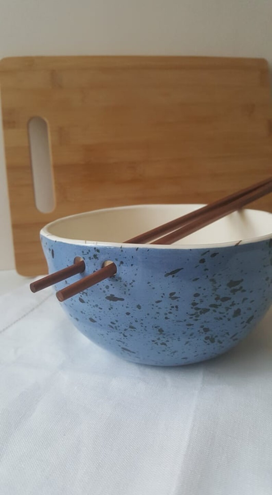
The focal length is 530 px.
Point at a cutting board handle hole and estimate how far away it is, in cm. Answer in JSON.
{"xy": [41, 165], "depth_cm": 60.2}
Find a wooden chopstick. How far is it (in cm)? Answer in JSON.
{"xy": [58, 276], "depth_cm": 32.9}
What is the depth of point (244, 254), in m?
0.35
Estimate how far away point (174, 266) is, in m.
0.34
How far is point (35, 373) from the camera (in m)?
0.41
